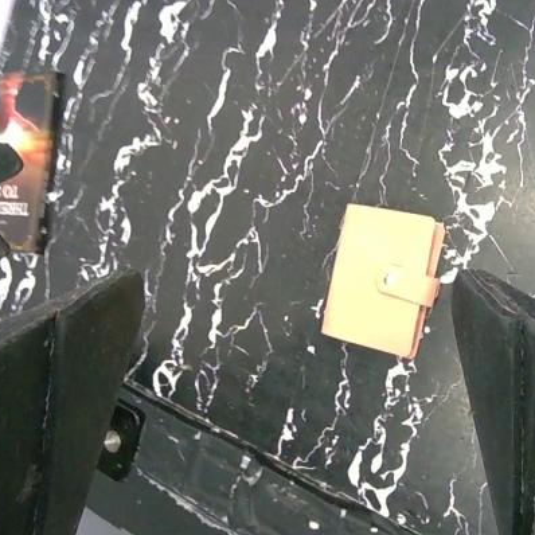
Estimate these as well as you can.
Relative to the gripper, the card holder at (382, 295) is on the right.
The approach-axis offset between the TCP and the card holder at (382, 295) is 12 cm.
